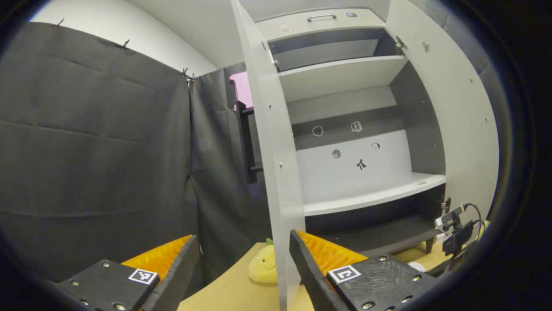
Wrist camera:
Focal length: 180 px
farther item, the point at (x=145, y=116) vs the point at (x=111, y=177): the point at (x=145, y=116)
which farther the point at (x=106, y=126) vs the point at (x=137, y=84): the point at (x=137, y=84)
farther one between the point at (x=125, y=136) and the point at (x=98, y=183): the point at (x=125, y=136)
